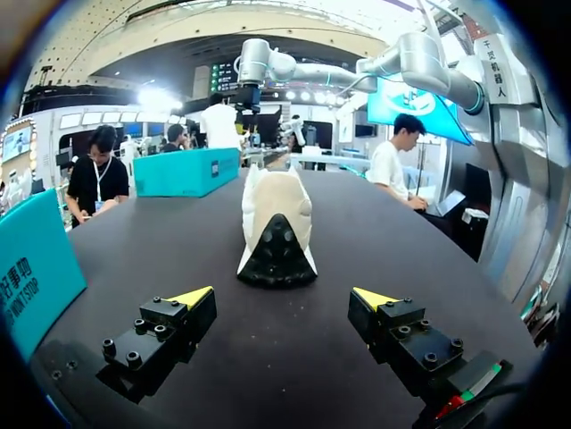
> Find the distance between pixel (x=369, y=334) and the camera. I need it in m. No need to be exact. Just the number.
0.07
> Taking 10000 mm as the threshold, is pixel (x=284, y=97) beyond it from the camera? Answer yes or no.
No.
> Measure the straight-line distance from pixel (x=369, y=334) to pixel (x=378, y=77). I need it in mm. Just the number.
883
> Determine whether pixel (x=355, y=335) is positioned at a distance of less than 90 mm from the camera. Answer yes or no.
No.
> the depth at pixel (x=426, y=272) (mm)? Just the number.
216
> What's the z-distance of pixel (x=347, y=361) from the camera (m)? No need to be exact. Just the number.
0.12
